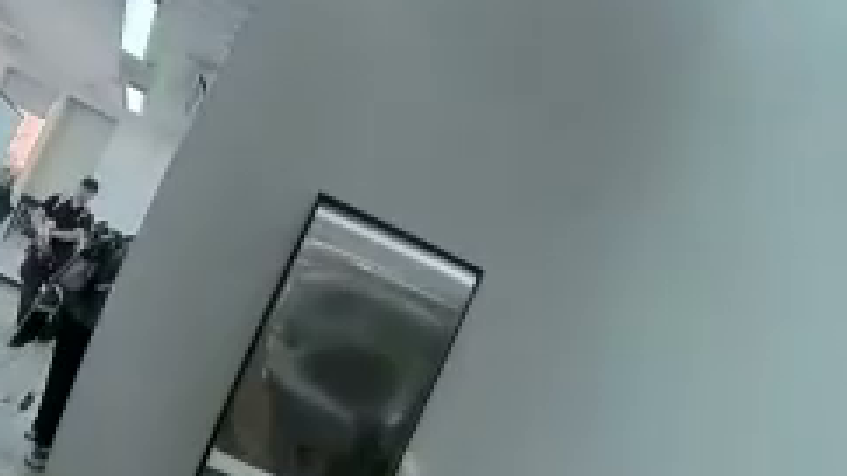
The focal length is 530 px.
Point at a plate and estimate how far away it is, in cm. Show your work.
Position in the image: (313, 407)
Edges: (224, 400), (393, 475)
Span in the image = √((393 - 224)² + (475 - 400)²) = 185 px
Physical span ≈ 5.7 cm
Distance = focal length × physical span / span in the image = 530 × 5.7 / 185 = 16.3 cm
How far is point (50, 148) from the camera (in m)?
2.650
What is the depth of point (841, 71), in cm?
19.6
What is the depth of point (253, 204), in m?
0.158
